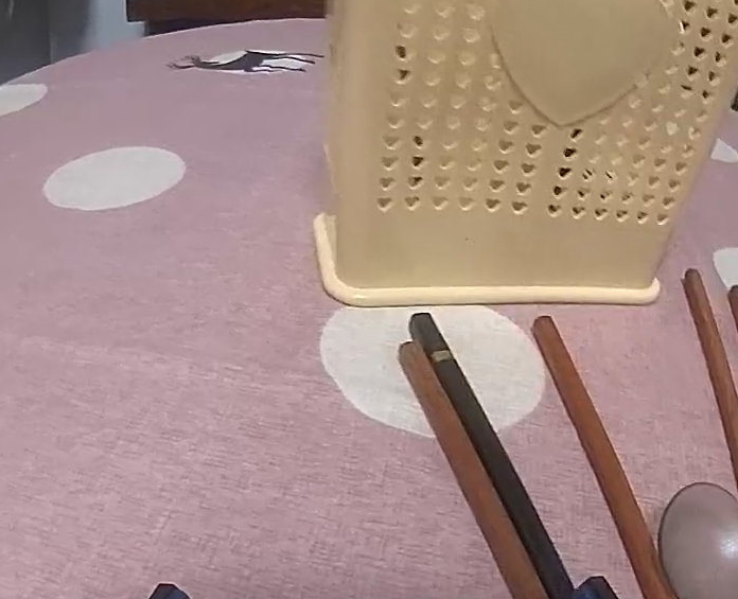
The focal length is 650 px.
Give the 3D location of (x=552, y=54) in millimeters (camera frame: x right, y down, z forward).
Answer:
(52, -72, 174)

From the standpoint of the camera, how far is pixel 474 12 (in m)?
0.166

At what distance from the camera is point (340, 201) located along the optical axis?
0.674 feet

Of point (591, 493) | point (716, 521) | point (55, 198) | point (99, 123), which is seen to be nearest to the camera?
point (716, 521)

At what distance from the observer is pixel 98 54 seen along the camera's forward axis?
48.4 centimetres

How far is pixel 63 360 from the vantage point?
0.622 feet

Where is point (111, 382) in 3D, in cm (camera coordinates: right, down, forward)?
(-7.7, 2.3, 18.3)

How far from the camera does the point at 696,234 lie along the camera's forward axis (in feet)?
0.978

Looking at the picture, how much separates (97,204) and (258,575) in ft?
0.648

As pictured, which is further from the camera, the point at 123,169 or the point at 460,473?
the point at 123,169

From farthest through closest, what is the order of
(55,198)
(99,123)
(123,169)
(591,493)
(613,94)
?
(99,123) → (123,169) → (55,198) → (613,94) → (591,493)

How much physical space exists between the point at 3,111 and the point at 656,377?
1.360 ft

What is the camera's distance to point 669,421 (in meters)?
0.188

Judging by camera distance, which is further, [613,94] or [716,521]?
[613,94]

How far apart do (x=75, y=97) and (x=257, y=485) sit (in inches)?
13.70

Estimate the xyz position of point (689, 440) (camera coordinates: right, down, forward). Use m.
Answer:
(0.100, 0.041, 0.182)

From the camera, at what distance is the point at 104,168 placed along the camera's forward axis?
30.1 centimetres

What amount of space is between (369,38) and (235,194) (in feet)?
0.428

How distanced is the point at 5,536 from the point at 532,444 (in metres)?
0.144

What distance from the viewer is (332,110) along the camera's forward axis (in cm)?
20.6

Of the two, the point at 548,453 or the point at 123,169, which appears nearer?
the point at 548,453

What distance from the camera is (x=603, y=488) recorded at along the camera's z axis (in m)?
0.162

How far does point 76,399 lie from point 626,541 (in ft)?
0.520
